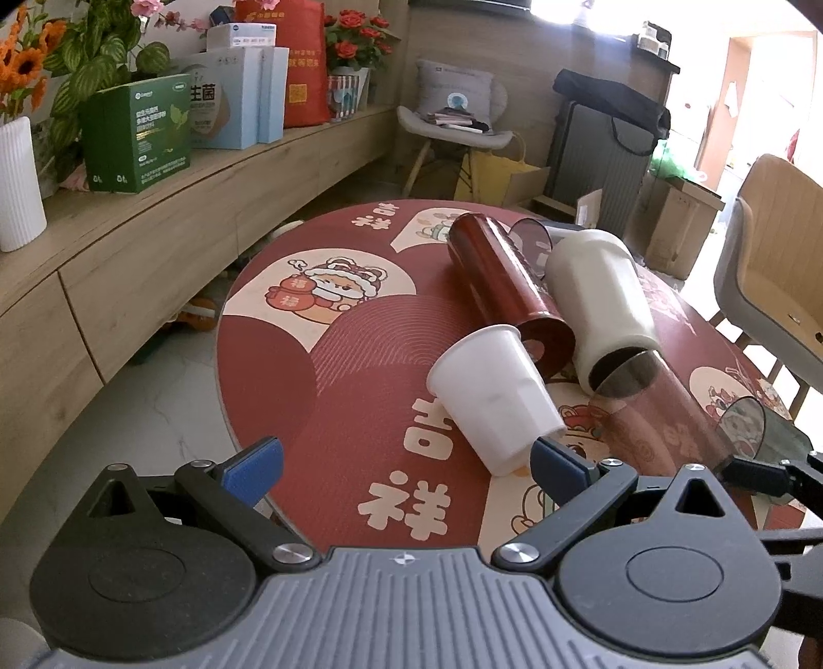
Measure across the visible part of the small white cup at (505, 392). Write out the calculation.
Actual size ≈ 5.3 cm
Endpoints: (459, 428), (536, 369)
Apparent size = √((536 - 459)² + (428 - 369)²) = 97 px
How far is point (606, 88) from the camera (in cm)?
120.6
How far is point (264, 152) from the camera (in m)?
0.749
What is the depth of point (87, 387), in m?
0.446
